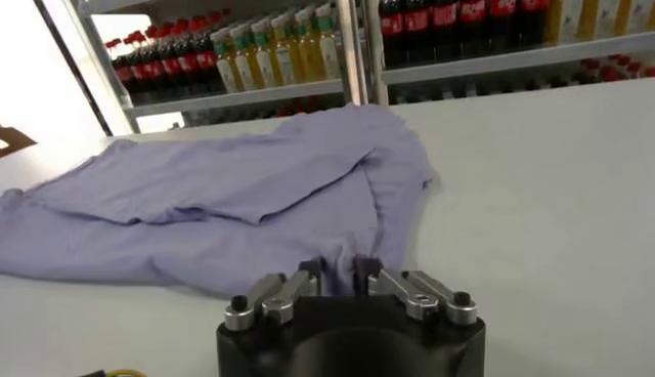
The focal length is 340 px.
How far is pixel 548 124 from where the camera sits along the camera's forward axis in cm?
37.1

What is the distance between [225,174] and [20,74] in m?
2.60

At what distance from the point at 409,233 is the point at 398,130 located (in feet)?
0.66

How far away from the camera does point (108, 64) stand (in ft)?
6.40

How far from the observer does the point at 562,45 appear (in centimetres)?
84.4

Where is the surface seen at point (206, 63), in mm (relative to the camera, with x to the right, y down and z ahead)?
(-414, -429, 1120)

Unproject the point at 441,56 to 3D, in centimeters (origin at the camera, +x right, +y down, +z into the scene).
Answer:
(31.3, -38.4, 95.7)

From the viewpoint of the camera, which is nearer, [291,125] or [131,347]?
[131,347]

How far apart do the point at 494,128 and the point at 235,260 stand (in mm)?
316

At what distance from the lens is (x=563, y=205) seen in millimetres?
259

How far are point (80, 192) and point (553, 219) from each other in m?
0.56

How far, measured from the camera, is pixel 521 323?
0.19 meters

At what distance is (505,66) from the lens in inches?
35.13

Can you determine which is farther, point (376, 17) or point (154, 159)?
point (376, 17)

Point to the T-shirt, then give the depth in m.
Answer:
(235, 194), 0.363 m

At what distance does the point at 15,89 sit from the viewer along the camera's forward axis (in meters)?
2.21

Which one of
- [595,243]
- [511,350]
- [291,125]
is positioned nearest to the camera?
[511,350]

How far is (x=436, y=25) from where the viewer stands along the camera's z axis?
2.989ft
